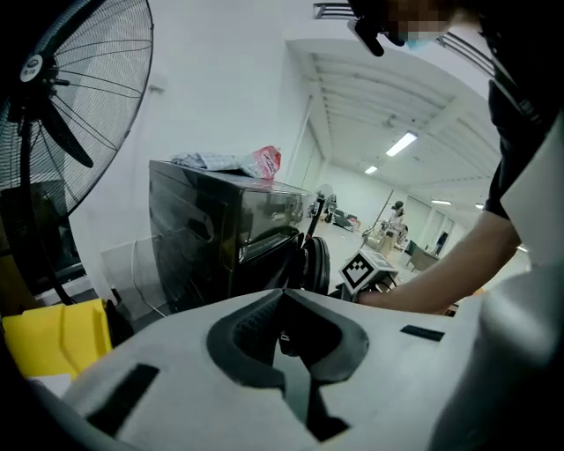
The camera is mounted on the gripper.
### For point (274, 228) and the dark grey washing machine seen at (221, 237), which is farther from the camera? Reply in plain English.
Point (274, 228) lies farther out.

### Please report the distance between the lens and point (377, 158). Reply in plain English.
Around 3.58 m.

### Is point (366, 225) farther from the camera than point (315, 139)? (yes/no)
yes

